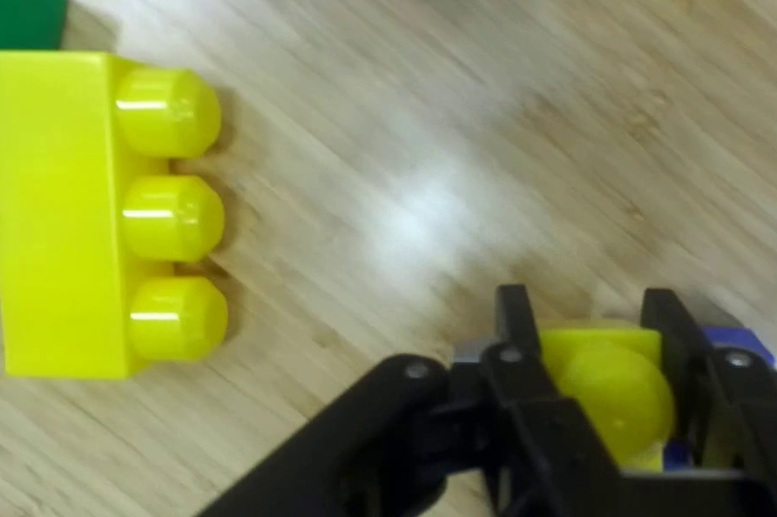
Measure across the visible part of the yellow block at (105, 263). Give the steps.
Actual span ≈ 9.5 cm
Edges: (98, 53), (110, 378)
Span in the image = √((110 − 98)² + (378 − 53)²) = 325 px
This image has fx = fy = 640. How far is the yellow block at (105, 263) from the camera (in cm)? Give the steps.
Depth = focal length × actual span / span in the image = 640 × 9.5 / 325 = 18.7 cm
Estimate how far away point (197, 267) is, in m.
0.215
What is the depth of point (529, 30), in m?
0.195
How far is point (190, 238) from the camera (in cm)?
19.1
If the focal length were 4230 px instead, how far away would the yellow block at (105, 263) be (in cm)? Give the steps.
Depth = focal length × actual span / span in the image = 4230 × 9.5 / 325 = 123.6 cm
